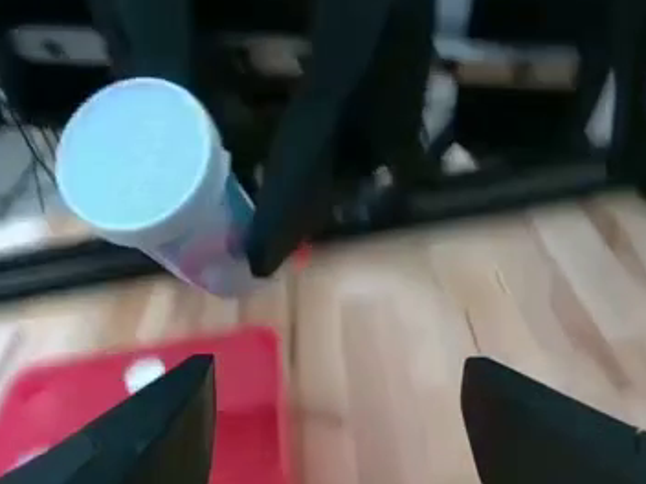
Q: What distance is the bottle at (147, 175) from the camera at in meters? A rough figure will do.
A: It's 0.09m away.
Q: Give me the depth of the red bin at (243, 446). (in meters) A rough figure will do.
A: Somewhere near 0.38m.
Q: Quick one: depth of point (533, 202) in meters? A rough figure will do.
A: It's about 0.54m away.
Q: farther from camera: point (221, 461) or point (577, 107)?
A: I'd go with point (221, 461).
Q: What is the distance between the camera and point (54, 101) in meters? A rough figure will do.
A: 0.20m from the camera.
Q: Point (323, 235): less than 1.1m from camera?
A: Yes.
